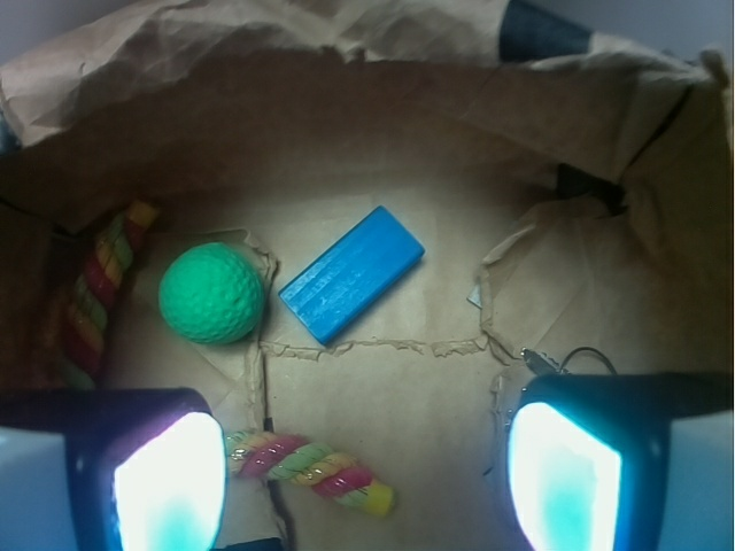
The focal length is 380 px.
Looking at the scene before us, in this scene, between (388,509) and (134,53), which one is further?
(388,509)

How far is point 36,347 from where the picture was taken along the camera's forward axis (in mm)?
157

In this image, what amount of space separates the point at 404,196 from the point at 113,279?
0.466 ft

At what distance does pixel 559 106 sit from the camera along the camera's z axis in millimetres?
103

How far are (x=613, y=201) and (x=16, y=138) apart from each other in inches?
8.27

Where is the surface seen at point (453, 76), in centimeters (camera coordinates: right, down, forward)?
(3.2, -6.2, 11.3)

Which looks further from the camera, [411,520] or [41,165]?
[411,520]

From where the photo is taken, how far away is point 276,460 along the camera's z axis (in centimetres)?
14.6

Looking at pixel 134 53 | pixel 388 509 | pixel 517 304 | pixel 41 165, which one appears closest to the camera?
pixel 134 53

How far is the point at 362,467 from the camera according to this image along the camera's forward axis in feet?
0.502

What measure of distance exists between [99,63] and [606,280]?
20.6 centimetres

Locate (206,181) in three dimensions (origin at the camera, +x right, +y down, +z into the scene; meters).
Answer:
(-0.069, -0.048, 0.180)

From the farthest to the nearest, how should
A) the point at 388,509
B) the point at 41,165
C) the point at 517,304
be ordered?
1. the point at 517,304
2. the point at 388,509
3. the point at 41,165

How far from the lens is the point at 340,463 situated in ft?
0.490

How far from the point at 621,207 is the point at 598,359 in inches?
2.72

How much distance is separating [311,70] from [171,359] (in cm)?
13.6

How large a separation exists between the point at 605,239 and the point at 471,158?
7.3cm

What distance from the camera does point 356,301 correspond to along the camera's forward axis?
6.45 inches

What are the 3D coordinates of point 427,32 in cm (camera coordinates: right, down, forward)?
(2.1, -6.6, 9.7)

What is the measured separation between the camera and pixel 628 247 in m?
0.163

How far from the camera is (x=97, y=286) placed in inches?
6.42

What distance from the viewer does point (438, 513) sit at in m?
0.160
